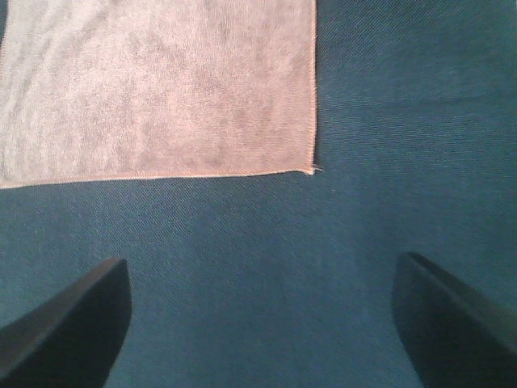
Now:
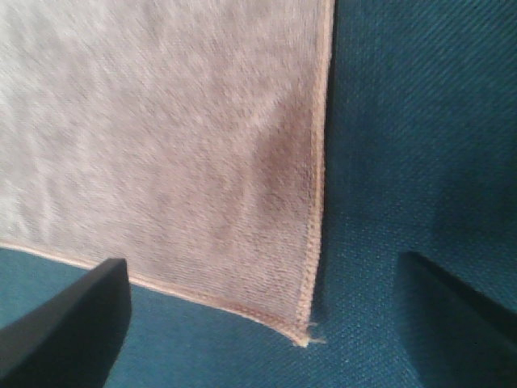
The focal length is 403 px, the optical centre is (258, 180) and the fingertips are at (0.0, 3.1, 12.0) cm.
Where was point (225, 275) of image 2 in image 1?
[261, 157]
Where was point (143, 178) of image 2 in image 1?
[211, 112]
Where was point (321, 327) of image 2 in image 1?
[319, 165]
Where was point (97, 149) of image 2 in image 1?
[182, 101]
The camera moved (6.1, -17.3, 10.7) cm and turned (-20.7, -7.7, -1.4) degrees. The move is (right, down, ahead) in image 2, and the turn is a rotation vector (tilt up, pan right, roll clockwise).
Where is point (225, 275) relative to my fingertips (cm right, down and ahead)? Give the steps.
Match in image 1: (261, 157)
Lens distortion: small
Without the rotation = (261, 157) rotated by (20.7, 7.7, 1.4) degrees = (322, 0)
Shift in y = 0 - 275 = -275 px
Pixels from centre = 0 - 180 = -180 px
Depth = (focal length · move down - pixels from centre · move ahead) / shift = (403 · (-17.3) - (-180) · 10.7) / (-275) = (-6971.9 - (-1926)) / (-275) = -5045.9 / (-275) = 18.3 cm
Right of the camera = (x - centre x) · depth / focal length = (225 - 258) · 18.3 / 403 = -1.5 cm
Down from the camera = (y - centre y) · depth / focal length = (275 - 180) · 18.3 / 403 = 4.3 cm
From the fingertips = (right, down, depth) - fingertips = (-1.5, 4.3, 18.3) - (0.0, 3.1, 12.0) = (-1.5, 1.2, 6.3) cm
Would the fingertips close on that exact spot? no
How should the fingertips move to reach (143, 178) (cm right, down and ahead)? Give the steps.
Match in image 1: (211, 112)
Lens distortion: small
Without the rotation = (211, 112) rotated by (20.7, 7.7, 1.4) degrees = (267, -55)
Shift in y = -55 - 178 = -233 px
Pixels from centre = -55 - 180 = -235 px
Depth = (focal length · move down - pixels from centre · move ahead) / shift = (403 · (-17.3) - (-235) · 10.7) / (-233) = (-6971.9 - (-2514.5)) / (-233) = -4457.4 / (-233) = 19.1 cm
Right of the camera = (x - centre x) · depth / focal length = (143 - 258) · 19.1 / 403 = -5.5 cm
Down from the camera = (y - centre y) · depth / focal length = (178 - 180) · 19.1 / 403 = -0.1 cm
From the fingertips = (right, down, depth) - fingertips = (-5.5, -0.1, 19.1) - (0.0, 3.1, 12.0) = (-5.5, -3.2, 7.1) cm
Would the fingertips close on that exact spot? no
